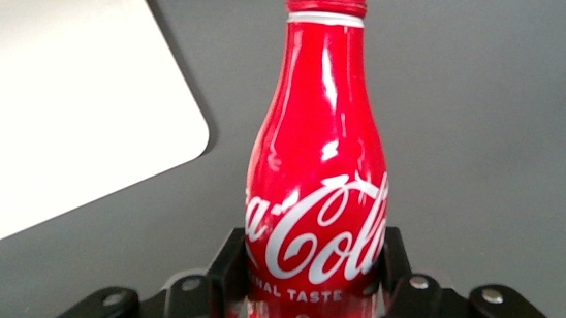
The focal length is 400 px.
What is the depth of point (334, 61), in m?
0.123
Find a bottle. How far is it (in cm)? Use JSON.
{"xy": [317, 177], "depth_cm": 11.7}
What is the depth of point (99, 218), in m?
0.511
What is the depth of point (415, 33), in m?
0.479
